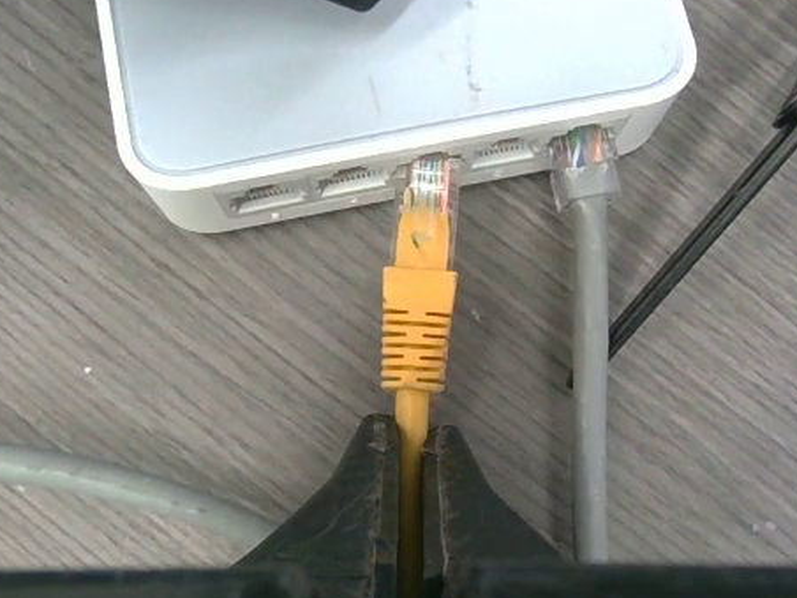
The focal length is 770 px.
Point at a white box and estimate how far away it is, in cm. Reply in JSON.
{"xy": [286, 94], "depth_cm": 12.9}
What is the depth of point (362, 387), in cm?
15.3
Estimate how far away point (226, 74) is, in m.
0.129
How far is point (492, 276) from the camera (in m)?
0.157
